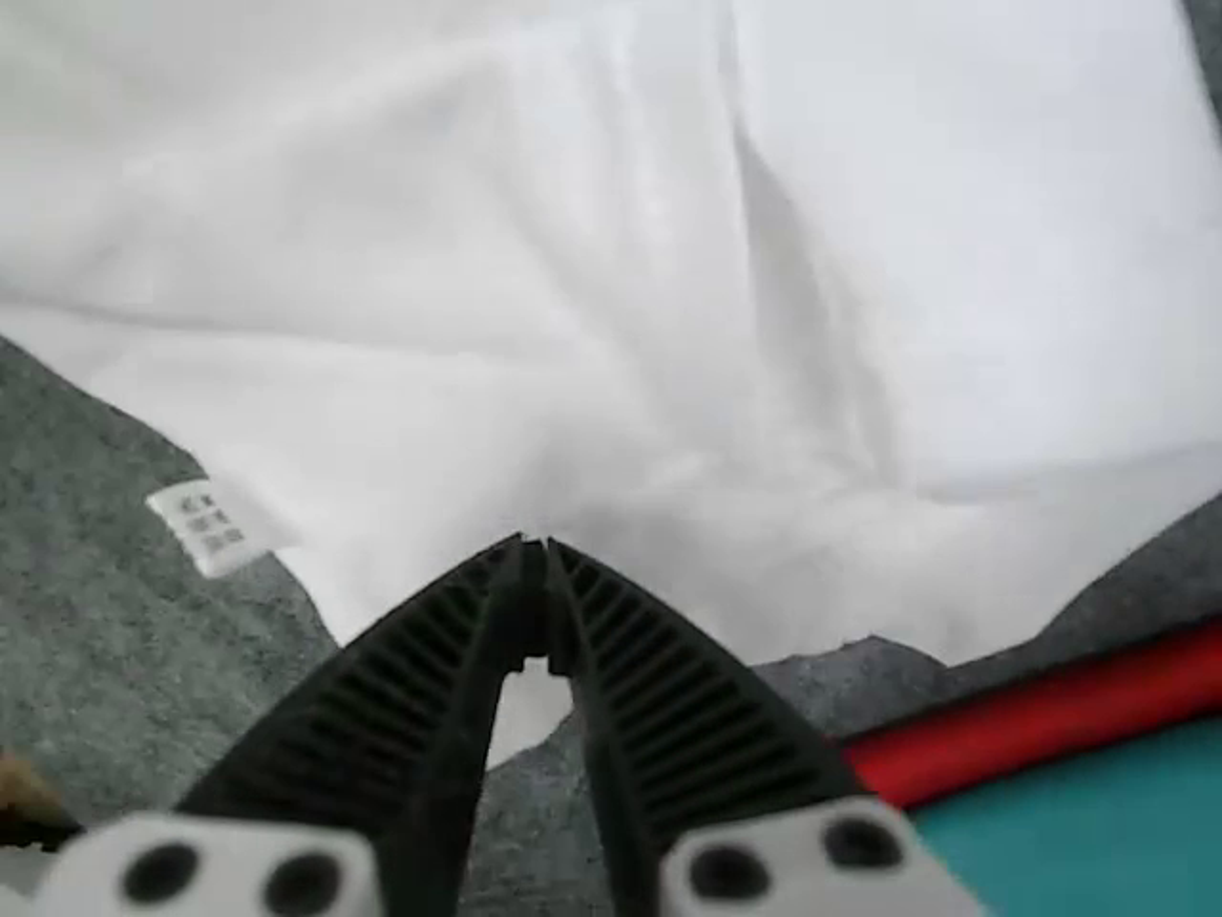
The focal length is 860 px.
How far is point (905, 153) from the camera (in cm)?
12.5
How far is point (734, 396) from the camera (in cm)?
14.8
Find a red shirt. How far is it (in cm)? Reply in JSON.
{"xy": [1072, 730], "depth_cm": 16.0}
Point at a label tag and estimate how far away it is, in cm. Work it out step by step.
Location: (205, 518)
Edge pixels: (188, 482), (250, 560)
Size in the image = sqrt((250 - 188)**2 + (560 - 482)**2) = 100 px
Real size ~ 2.0 cm
Depth = focal length * real size / size in the image = 860 * 2.0 / 100 = 17.2 cm
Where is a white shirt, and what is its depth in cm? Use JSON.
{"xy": [573, 249], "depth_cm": 13.7}
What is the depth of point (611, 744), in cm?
9.1
